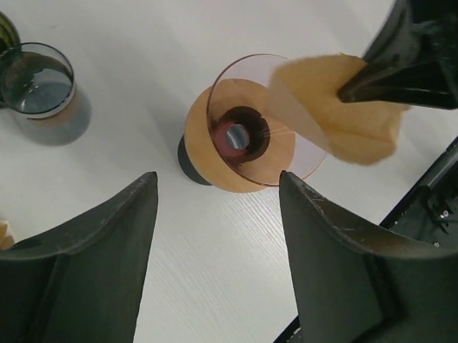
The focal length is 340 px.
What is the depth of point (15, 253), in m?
0.06
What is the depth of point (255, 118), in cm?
36.8
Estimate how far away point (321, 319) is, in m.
0.09
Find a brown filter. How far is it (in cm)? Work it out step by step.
Location: (359, 132)
Edge pixels: (280, 66), (397, 137)
Apparent size = sqrt((397 - 280)^2 + (137 - 66)^2) = 137 px
True size ≈ 10.0 cm
Distance from the camera = focal length * true size / apparent size = 340 * 10.0 / 137 = 24.8 cm
